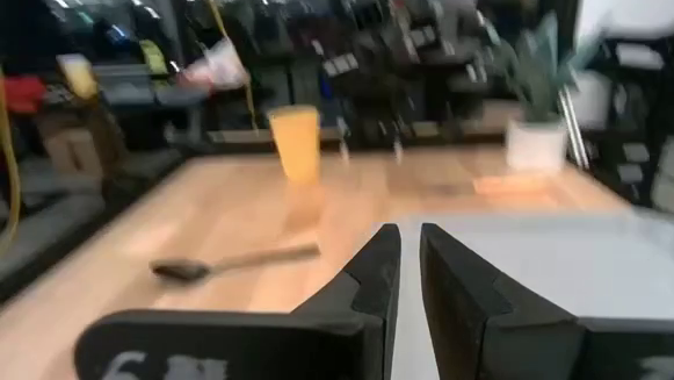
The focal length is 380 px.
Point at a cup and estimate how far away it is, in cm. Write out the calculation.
Position in the image: (292, 119)
Edge pixels: (276, 145), (318, 145)
Size in pixels = 318 - 276 = 42 px
True size ≈ 7.0 cm
Distance = focal length * true size / size in pixels = 380 * 7.0 / 42 = 63.3 cm
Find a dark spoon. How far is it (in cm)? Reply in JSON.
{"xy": [179, 270], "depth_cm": 39.5}
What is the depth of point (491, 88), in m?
0.77
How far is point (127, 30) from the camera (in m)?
2.84
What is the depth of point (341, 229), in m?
0.50
